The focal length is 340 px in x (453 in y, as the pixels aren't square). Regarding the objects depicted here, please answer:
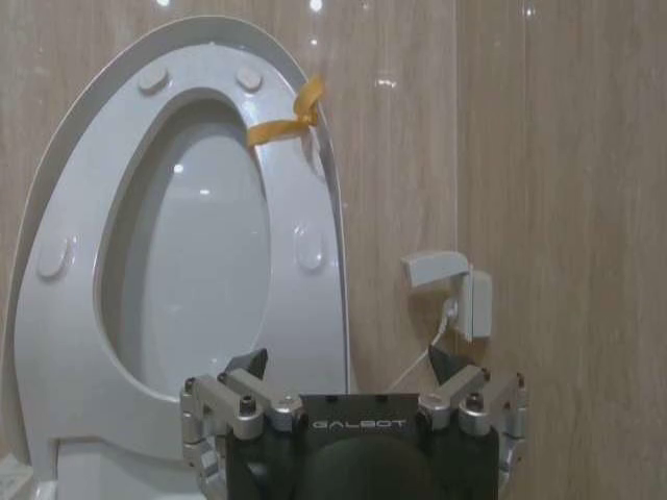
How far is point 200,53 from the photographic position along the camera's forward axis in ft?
1.54

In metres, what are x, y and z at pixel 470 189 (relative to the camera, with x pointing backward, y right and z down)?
(-0.691, 0.272, -0.094)

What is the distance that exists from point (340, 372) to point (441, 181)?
17.91 inches

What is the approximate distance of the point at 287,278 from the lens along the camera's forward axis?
38.5cm

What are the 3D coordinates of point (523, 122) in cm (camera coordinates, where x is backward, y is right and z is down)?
(-52.1, 28.8, -14.8)

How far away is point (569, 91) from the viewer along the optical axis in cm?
42.6

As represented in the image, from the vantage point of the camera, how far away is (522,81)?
528 mm

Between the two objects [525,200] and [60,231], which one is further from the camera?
[525,200]

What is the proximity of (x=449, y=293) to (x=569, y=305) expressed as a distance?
11.24 inches

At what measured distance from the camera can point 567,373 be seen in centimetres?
40.8

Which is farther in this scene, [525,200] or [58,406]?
[525,200]

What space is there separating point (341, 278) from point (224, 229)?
0.18 metres

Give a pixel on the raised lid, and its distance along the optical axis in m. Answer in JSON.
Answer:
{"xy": [199, 251], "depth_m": 0.458}

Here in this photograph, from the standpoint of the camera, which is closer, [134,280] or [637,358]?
[637,358]

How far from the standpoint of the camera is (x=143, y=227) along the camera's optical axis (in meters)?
0.45

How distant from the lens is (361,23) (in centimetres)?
74.2

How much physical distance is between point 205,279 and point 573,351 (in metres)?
0.47

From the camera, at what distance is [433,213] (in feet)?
2.34
